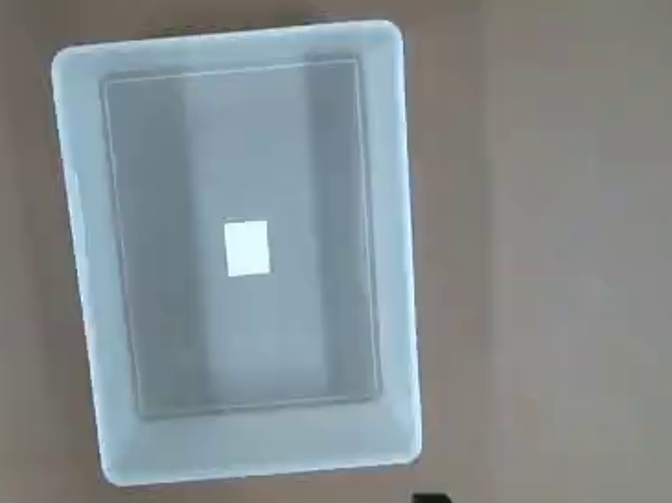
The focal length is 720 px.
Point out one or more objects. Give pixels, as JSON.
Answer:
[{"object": "clear box", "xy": [208, 339]}]

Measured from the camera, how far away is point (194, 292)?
1.983 ft

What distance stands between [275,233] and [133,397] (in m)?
0.189

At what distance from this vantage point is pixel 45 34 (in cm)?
55.4

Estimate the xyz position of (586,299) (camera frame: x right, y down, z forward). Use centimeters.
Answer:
(21.3, 4.1, 64.4)

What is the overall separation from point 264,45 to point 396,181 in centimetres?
13.9

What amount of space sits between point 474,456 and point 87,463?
34.7cm

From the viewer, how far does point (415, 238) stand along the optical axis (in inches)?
24.30

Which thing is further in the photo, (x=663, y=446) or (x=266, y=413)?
(x=663, y=446)

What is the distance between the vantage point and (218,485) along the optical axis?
63.5 centimetres

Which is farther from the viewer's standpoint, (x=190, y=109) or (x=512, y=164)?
(x=512, y=164)

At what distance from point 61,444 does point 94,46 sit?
0.353 m

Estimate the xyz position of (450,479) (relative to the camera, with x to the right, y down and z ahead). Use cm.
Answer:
(10.1, 20.6, 65.8)

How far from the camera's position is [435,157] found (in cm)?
60.8

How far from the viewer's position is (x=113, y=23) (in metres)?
0.559

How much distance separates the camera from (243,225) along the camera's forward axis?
0.600 metres

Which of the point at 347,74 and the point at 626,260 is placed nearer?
the point at 347,74

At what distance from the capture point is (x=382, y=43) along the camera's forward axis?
0.520 meters
